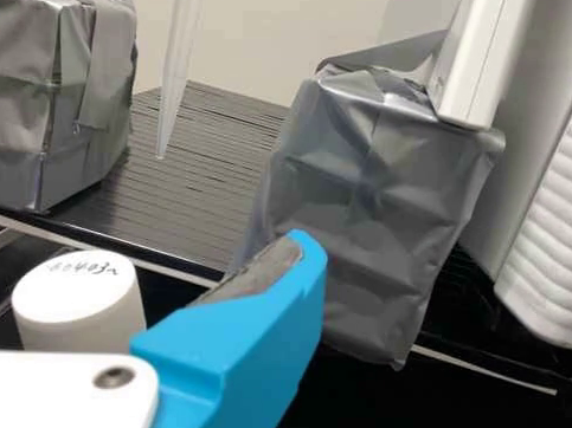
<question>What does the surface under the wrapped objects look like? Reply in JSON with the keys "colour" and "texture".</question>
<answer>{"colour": "black", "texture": "ridged with parallel lines"}</answer>
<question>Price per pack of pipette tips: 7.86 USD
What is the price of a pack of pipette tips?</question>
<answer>A pack of pipette tips costs 7.86 USD.</answer>
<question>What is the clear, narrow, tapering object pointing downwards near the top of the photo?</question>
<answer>It looks like a pipette tip</answer>
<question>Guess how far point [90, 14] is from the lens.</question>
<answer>27.1 centimetres from the camera.</answer>
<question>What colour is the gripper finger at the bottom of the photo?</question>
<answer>Bright blue</answer>
